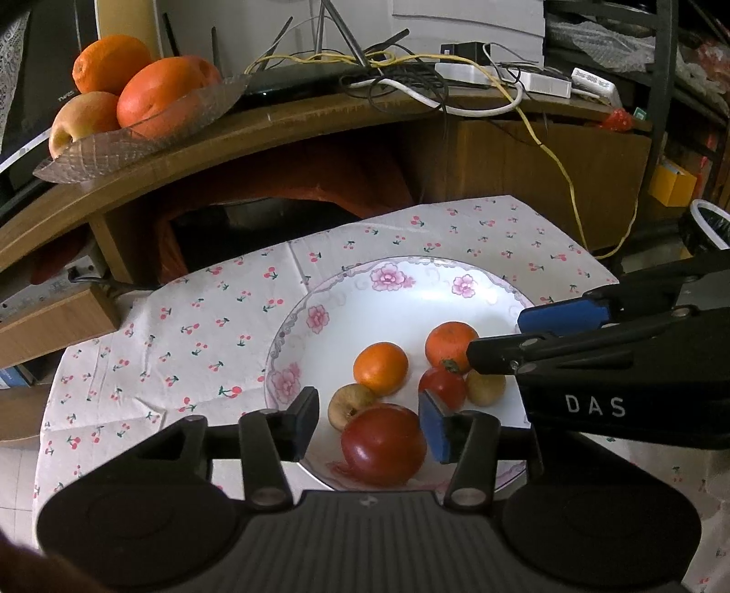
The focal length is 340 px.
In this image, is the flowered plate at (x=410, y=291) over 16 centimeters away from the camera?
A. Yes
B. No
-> A
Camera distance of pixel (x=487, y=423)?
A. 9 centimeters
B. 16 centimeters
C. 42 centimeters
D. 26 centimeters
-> A
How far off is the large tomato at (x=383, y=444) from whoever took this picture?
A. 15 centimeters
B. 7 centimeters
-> A
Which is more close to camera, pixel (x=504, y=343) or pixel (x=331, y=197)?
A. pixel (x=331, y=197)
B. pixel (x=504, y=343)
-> B
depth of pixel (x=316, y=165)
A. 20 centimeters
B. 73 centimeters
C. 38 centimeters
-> C
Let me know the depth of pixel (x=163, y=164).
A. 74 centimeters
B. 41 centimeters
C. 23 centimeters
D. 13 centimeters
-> C
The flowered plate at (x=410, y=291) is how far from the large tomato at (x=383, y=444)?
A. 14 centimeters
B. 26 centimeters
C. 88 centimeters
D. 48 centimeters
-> A
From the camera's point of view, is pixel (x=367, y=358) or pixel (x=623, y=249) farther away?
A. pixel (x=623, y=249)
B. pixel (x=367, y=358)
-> A
